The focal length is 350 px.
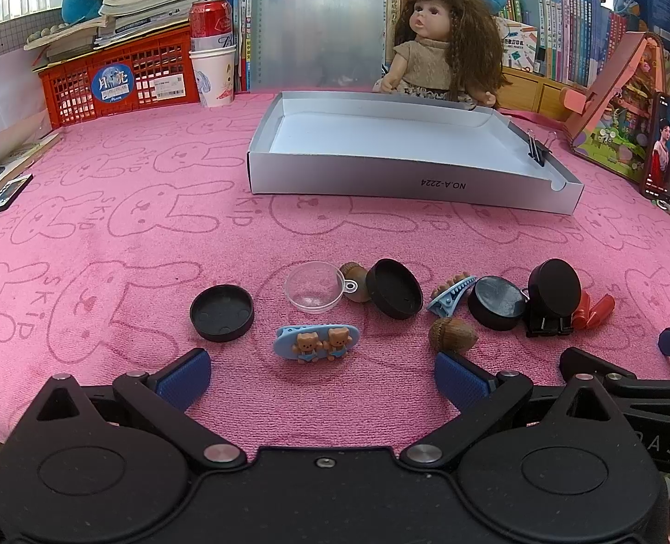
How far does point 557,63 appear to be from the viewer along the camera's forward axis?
48.6 centimetres

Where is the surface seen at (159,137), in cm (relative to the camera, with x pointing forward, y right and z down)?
(38.5, -22.9, -17.7)

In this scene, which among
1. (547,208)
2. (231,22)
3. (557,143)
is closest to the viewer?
(547,208)

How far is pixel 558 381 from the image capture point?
0.484ft

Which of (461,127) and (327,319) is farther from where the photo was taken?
(461,127)

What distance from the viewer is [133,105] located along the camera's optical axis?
0.520 metres

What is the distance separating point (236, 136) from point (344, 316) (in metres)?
0.292

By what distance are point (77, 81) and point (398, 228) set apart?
69.7 centimetres

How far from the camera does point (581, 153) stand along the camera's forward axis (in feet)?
1.364

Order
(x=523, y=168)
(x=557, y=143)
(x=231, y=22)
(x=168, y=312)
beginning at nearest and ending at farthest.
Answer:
1. (x=168, y=312)
2. (x=523, y=168)
3. (x=231, y=22)
4. (x=557, y=143)

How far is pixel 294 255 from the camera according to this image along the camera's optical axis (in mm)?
214

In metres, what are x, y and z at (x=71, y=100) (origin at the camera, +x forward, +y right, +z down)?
(0.489, -0.543, -0.356)

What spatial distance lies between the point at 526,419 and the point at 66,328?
229 mm

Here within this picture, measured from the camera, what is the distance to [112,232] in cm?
22.8

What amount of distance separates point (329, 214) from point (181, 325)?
5.17 inches

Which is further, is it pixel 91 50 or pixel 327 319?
pixel 91 50

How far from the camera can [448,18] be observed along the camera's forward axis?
380mm

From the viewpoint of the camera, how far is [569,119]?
46.1 centimetres

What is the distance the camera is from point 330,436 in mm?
133

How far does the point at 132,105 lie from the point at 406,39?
1.668 feet

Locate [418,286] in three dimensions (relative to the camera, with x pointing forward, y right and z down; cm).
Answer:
(18.8, 4.6, 0.8)

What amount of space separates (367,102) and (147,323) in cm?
38.9

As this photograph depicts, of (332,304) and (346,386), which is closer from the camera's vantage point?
(346,386)
